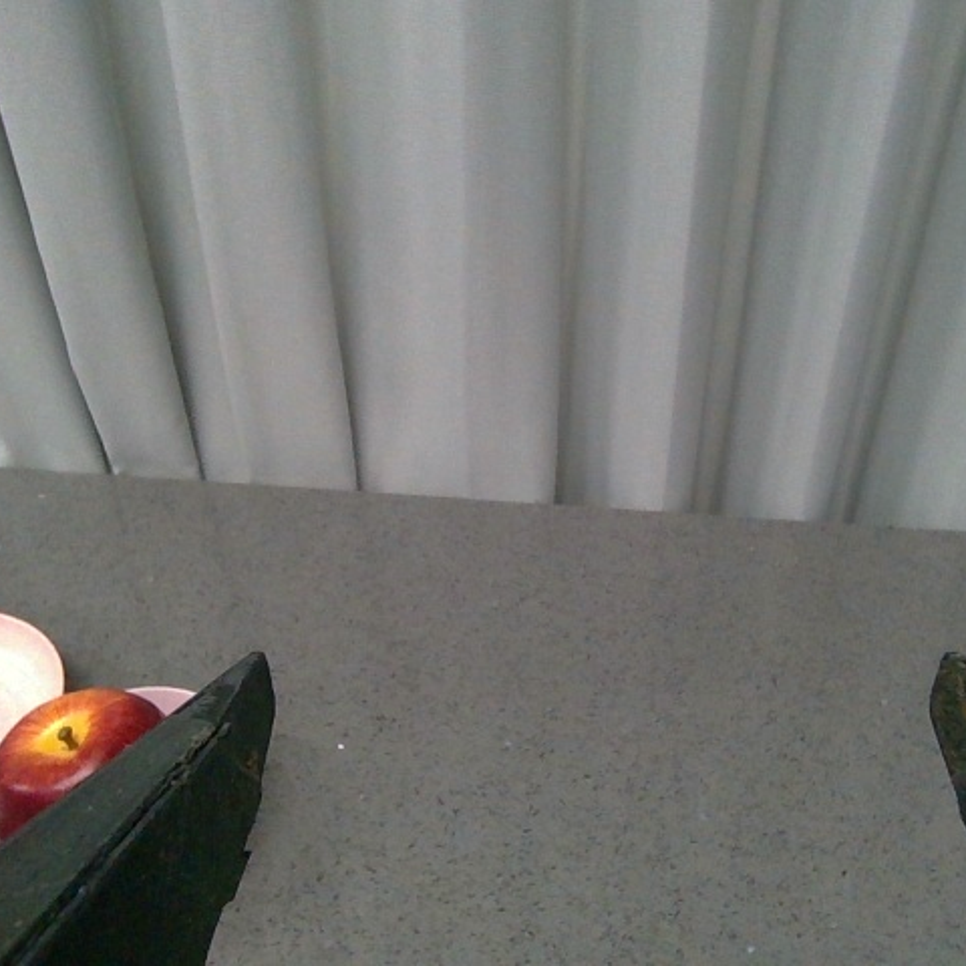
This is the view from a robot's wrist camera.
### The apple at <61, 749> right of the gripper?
no

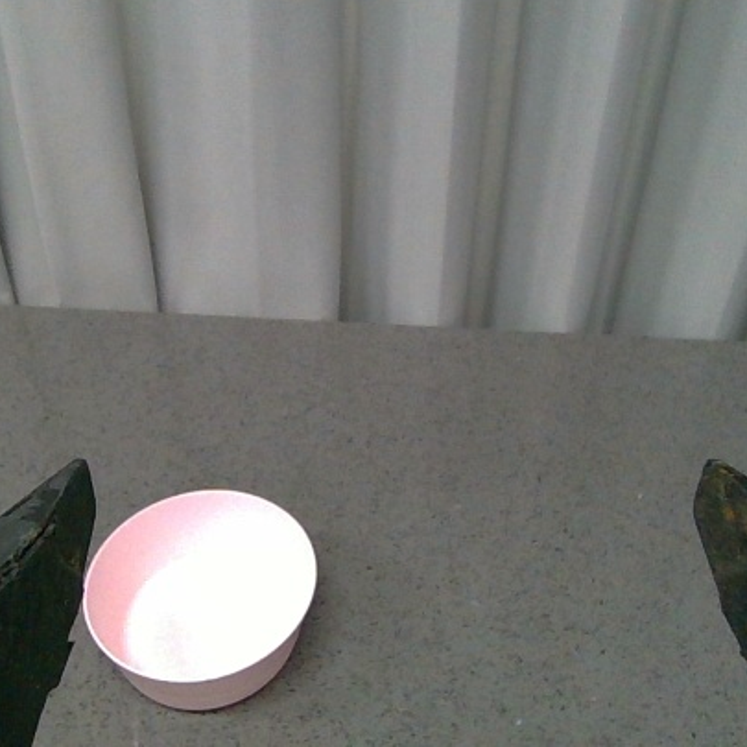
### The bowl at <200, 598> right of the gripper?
no

